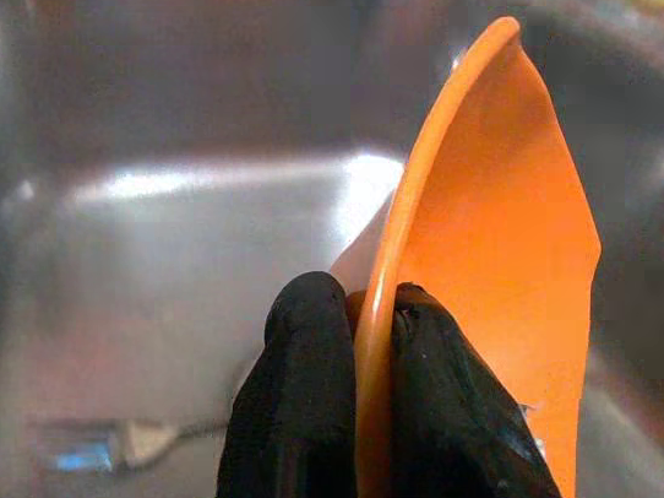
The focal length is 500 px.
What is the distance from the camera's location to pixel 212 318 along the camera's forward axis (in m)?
0.270

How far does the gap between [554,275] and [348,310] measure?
13.9 cm

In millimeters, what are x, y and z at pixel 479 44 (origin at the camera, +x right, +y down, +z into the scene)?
(29, -40, 99)

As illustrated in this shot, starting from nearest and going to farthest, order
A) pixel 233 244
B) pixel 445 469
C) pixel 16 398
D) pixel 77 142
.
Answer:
pixel 445 469 < pixel 16 398 < pixel 77 142 < pixel 233 244

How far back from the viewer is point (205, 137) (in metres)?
0.304

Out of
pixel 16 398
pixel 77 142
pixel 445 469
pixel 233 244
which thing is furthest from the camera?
pixel 233 244

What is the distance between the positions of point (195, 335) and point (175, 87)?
13.8cm

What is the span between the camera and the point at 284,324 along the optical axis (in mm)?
74

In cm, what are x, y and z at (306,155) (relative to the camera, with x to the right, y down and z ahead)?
(-1.7, -6.3, 33.9)

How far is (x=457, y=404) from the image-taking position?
0.063m

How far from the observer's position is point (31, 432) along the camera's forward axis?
0.668ft

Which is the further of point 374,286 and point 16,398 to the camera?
point 16,398

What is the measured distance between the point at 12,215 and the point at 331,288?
0.739 ft

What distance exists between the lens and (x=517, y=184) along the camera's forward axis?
0.159 meters

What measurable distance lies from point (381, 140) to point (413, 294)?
281 millimetres

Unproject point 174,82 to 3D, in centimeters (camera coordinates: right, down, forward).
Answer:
(-8.7, -9.2, 27.3)

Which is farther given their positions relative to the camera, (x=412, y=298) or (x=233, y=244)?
(x=233, y=244)

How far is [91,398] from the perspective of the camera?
226mm

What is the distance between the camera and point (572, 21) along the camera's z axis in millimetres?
278

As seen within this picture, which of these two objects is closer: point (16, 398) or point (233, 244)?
point (16, 398)

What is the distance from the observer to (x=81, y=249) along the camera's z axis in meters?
0.267

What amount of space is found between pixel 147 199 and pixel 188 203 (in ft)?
0.081

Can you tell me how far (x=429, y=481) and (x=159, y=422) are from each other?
0.200 meters
